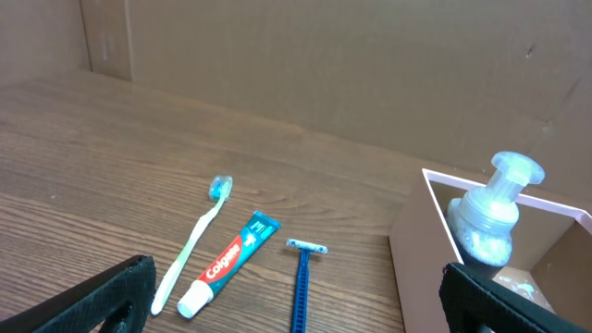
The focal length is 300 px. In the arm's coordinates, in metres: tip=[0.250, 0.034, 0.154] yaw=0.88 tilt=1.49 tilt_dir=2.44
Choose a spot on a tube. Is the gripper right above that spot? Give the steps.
Tube: pixel (262, 226)
Spot straight below the gripper: below the image
Offset right in the image ~ -0.004 m
Offset up in the image ~ 0.191 m
Image right, in the arm's axes = (cos(yaw), sin(yaw)) = (cos(0.88), sin(0.88)) = (0.637, 0.771)
Image up, in the arm's axes = (-sin(yaw), cos(yaw)) = (-0.771, 0.637)
Move = offset right * image right + offset up * image up = -0.004 * (0.637, 0.771) + 0.191 * (-0.771, 0.637) = (-0.150, 0.119) m
New position = tip + move = (0.250, 0.034) + (-0.150, 0.119) = (0.100, 0.153) m
Length of the move = sqrt((-0.150)**2 + 0.119**2) = 0.191 m
Lined up (within 0.02 m)? 0.191 >= 0.02, so no
